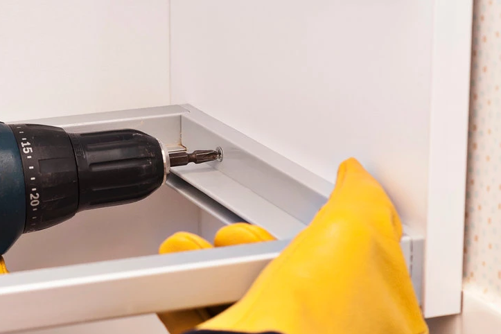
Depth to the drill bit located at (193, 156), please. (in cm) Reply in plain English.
The depth of the drill bit located at (193, 156) is 65 cm.
